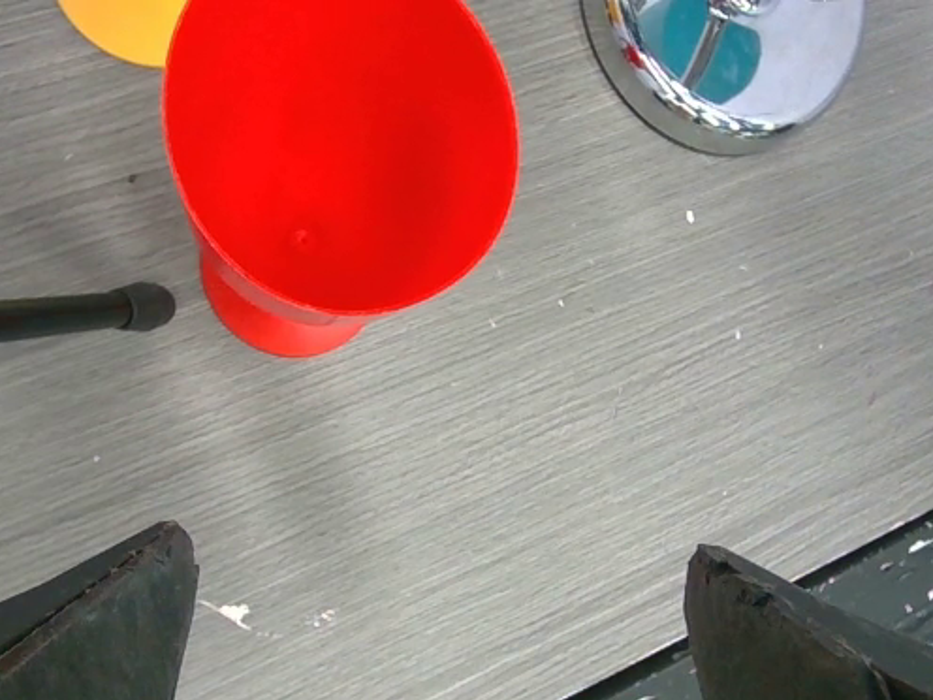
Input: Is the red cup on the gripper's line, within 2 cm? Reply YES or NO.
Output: NO.
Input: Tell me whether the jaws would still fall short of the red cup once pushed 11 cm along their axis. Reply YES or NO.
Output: YES.
